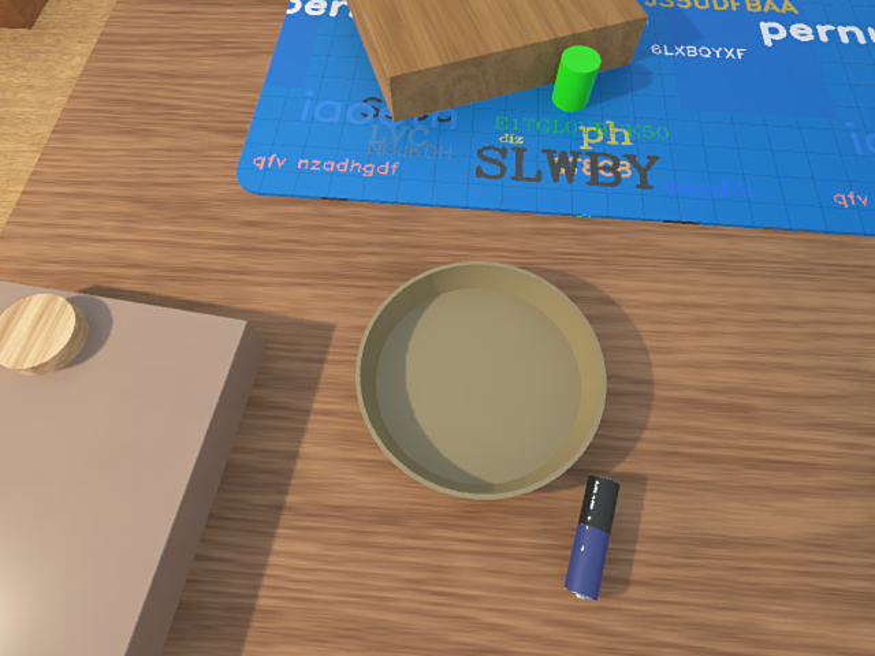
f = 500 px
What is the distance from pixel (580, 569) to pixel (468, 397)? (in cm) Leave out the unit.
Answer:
9.0
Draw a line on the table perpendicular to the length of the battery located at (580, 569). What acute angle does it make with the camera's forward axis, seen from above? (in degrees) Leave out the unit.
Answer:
71
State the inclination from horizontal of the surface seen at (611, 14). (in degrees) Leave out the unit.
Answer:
0
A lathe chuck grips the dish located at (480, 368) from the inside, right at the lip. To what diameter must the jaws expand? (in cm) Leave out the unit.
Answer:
11.6
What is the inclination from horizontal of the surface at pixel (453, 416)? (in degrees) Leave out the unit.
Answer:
0
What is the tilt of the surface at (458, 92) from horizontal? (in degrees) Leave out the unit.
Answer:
90
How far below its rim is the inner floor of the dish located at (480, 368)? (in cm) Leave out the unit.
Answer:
1.6
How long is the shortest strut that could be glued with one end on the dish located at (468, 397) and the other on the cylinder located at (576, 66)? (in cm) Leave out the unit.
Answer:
13.9
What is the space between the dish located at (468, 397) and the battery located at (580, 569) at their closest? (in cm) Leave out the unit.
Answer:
1.3
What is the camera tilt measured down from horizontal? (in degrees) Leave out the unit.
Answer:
66
